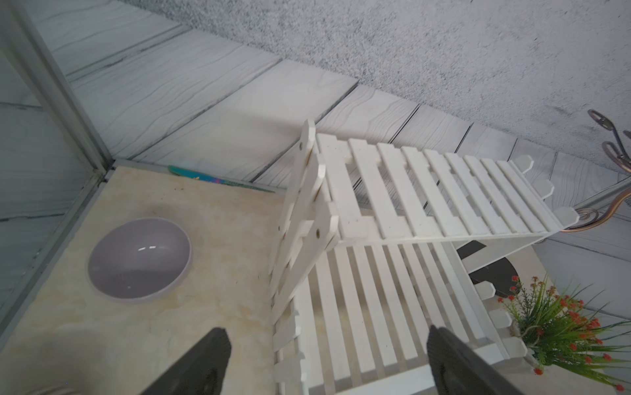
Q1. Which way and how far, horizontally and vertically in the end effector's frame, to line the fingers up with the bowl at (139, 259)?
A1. The alignment correction needed for the bowl at (139, 259) in the end effector's frame is 276 mm to the left and 127 mm down.

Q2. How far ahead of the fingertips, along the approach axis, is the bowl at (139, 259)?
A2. The bowl at (139, 259) is 202 mm ahead.

